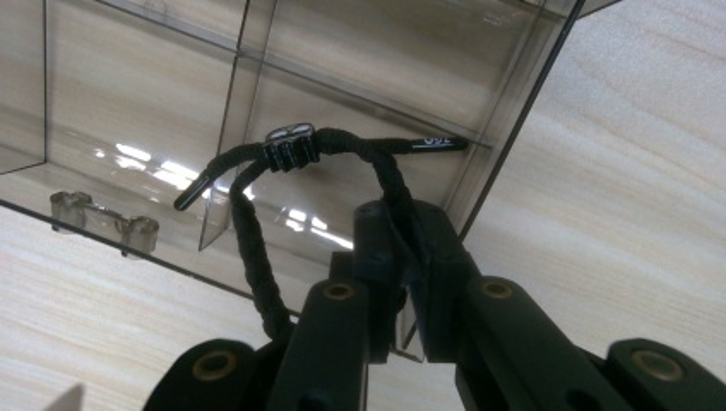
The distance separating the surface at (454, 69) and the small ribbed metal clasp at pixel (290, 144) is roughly 2.2 in.
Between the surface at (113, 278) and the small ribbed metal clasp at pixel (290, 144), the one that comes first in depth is the small ribbed metal clasp at pixel (290, 144).
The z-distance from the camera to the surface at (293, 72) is 4.6 in.
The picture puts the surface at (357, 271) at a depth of 3.1 in.
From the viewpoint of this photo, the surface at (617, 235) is 4.8 in away.
